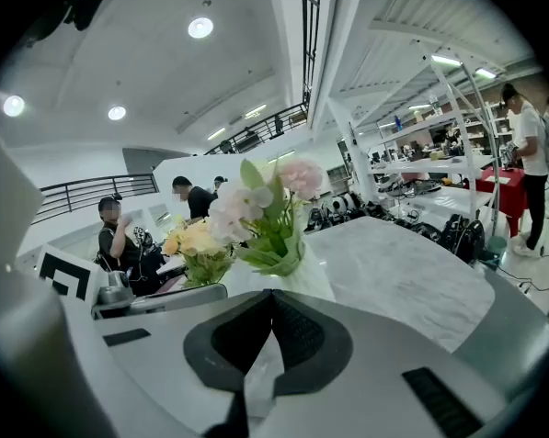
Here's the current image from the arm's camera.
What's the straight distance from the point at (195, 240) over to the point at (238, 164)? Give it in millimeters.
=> It comes to 3829 millimeters.
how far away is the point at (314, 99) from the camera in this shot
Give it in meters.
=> The point at (314, 99) sits about 2.599 meters away.
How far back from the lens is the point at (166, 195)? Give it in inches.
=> I'd say 156.4 inches.
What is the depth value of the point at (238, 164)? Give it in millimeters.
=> 3633 millimeters from the camera.
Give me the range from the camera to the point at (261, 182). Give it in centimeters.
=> The point at (261, 182) sits about 11.3 centimeters away.
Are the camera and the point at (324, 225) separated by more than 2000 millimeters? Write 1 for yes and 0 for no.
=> 1
